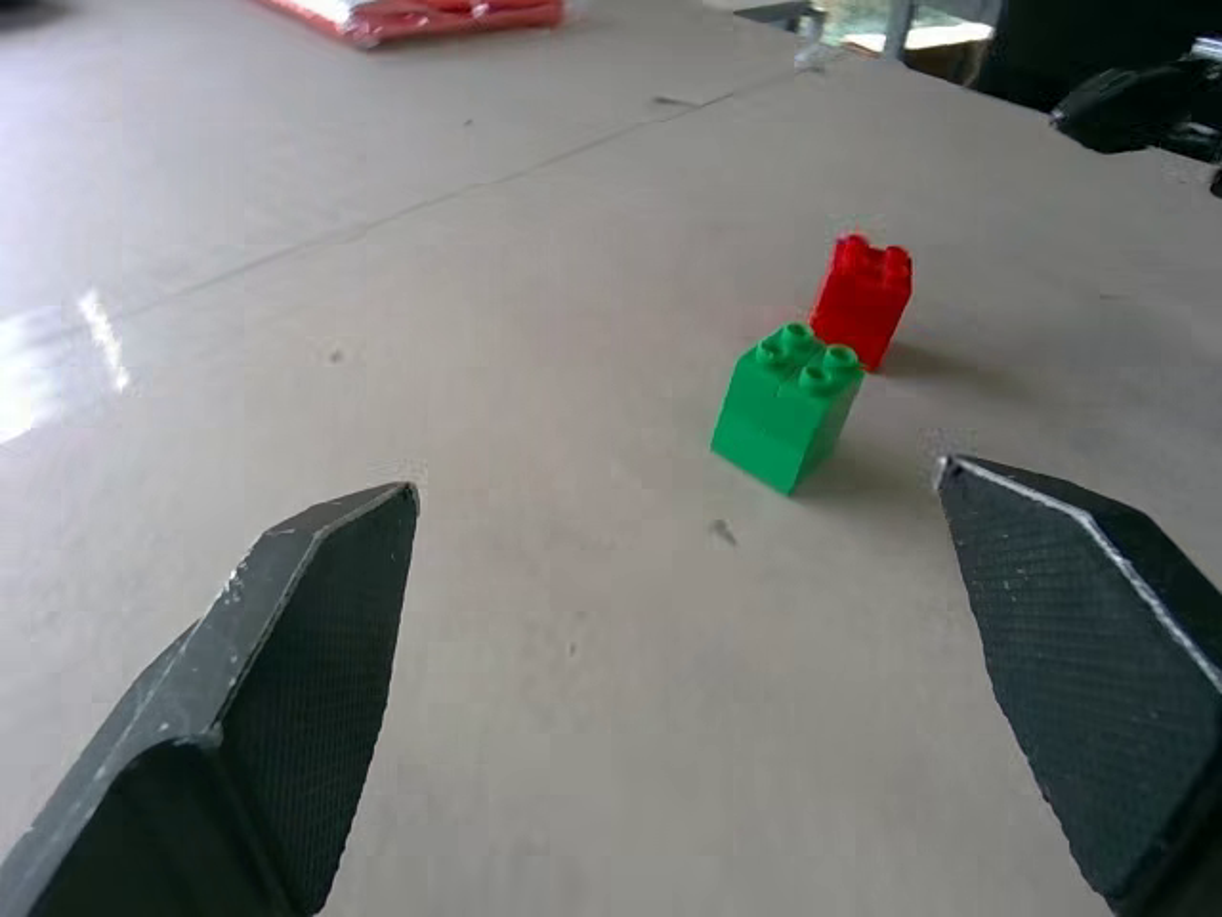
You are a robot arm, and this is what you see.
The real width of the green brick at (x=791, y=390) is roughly four centimetres.
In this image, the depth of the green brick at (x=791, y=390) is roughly twenty-two centimetres.
